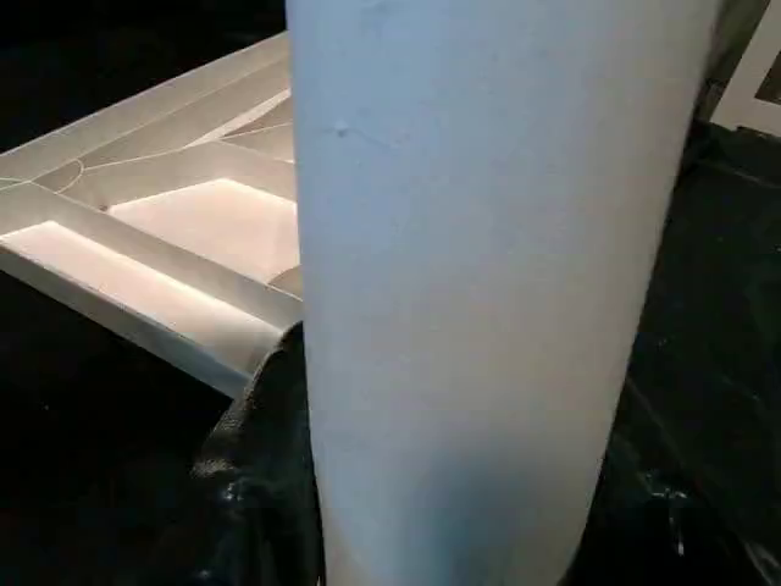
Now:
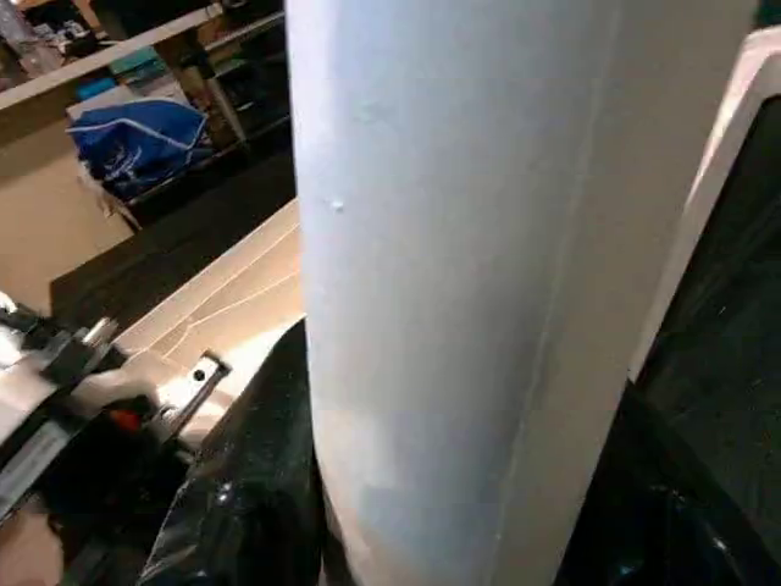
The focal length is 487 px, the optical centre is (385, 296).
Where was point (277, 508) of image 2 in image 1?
on the gripper
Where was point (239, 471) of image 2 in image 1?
on the gripper
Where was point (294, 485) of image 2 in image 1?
on the gripper
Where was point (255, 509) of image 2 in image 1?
on the gripper
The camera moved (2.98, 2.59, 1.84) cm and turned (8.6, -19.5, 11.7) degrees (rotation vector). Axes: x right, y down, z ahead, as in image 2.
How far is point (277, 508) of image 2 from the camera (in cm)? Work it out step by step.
Match in image 1: it moves with the camera, so can't triangulate
Depth by eye ≈ 6.4 cm
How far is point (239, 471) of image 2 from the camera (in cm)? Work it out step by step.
Match in image 1: it moves with the camera, so can't triangulate
Depth by eye ≈ 6.5 cm
